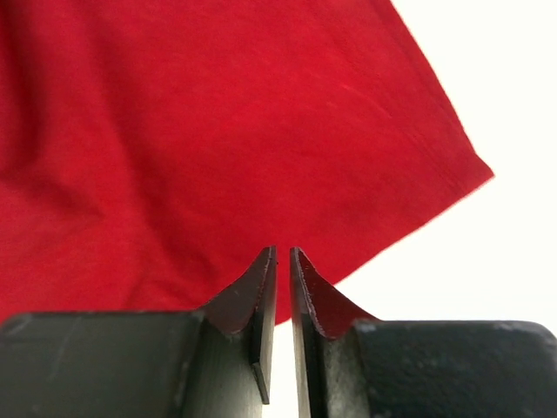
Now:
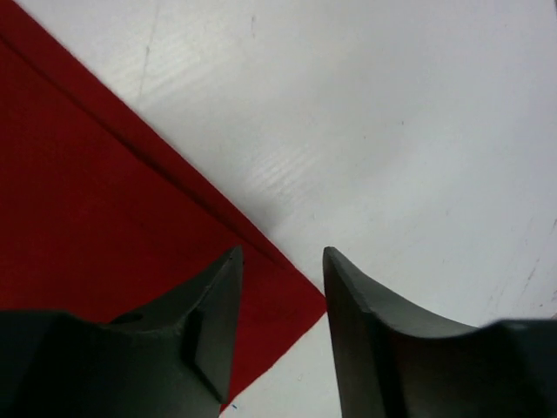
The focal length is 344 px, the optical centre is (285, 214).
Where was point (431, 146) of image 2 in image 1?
out of view
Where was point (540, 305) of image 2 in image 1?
out of view
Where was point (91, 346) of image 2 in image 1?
on the gripper
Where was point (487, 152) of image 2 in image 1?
out of view
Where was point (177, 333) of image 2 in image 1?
on the gripper
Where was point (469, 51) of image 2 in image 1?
out of view
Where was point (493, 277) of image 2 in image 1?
out of view
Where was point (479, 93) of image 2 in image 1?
out of view
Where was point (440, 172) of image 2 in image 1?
out of view
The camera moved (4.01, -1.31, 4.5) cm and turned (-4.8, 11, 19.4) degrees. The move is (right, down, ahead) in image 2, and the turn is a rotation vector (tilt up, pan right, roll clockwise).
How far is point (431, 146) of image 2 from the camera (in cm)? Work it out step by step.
Same point in image 1: out of view, so can't triangulate
Estimated depth: about 20.6 cm
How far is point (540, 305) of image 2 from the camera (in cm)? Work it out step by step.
Same point in image 1: out of view, so can't triangulate
Estimated depth: about 28.7 cm
